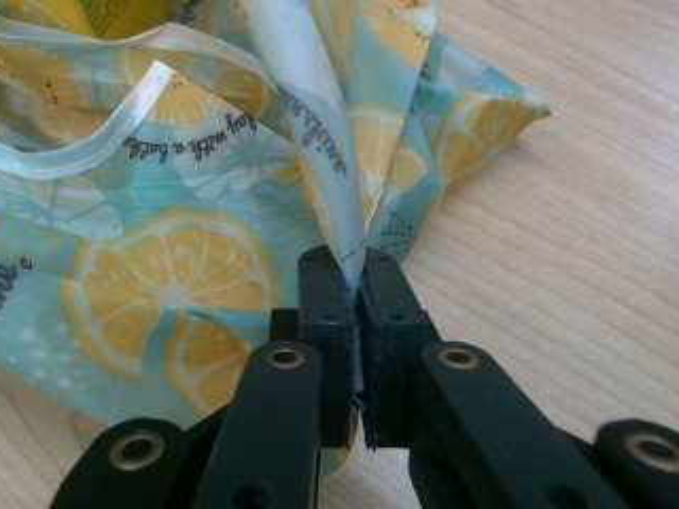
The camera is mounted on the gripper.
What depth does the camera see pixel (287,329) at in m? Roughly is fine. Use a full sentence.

As far as I can tell, pixel (287,329) is 0.09 m from the camera.

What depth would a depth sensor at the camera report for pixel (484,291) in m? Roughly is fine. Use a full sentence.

The scene depth at pixel (484,291) is 0.15 m.

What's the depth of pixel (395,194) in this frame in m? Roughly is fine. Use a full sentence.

In this image, the depth of pixel (395,194) is roughly 0.12 m.

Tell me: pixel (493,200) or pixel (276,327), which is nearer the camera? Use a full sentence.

Looking at pixel (493,200) and pixel (276,327), what sits nearer the lens is pixel (276,327).

